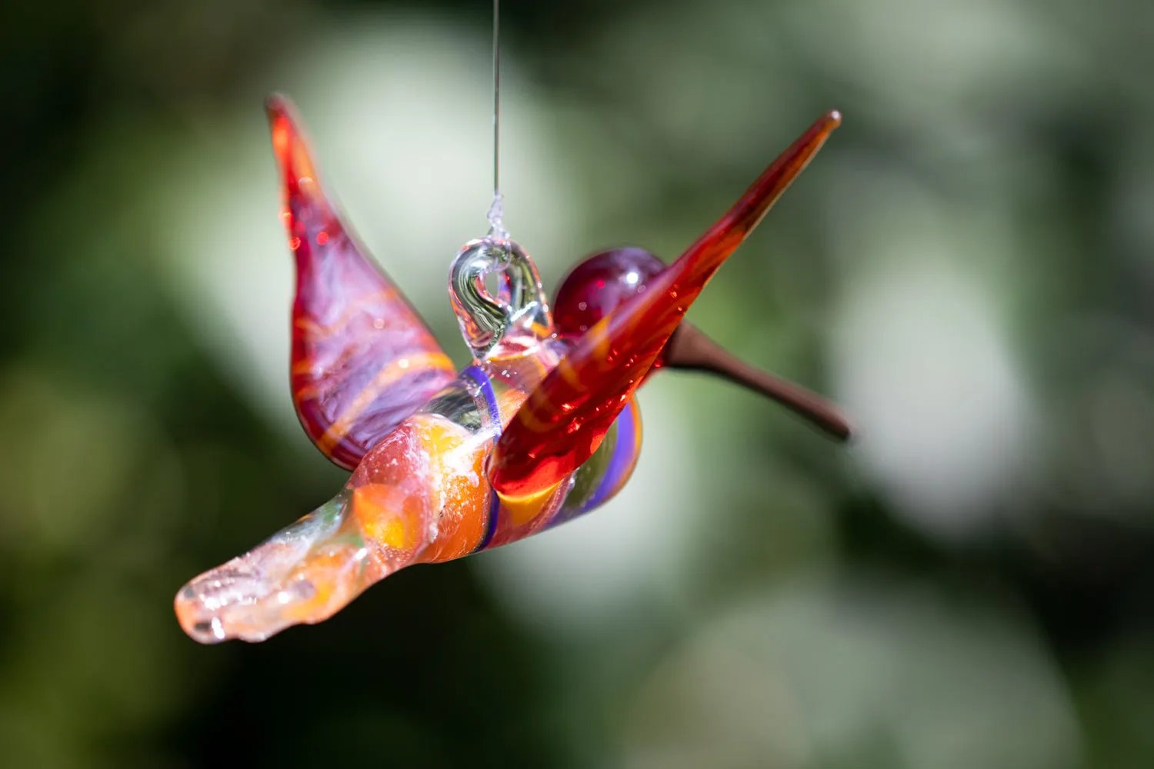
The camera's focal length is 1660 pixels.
(1) Any idea how wide the clear glass loop at pixel (509, 300) is (cm)? A rough figure will do.
Solution: 1cm
(2) How much does the red glass wing at pixel (628, 344) measure along its longest side (cm)? A rough figure will do.
Solution: 5cm
(3) Find the real distance, not the image one, between the long pointed beak at pixel (752, 378) and the glass hummingbird ornament at pixel (471, 415). Use cm. A rough figure will do.
Solution: 4cm
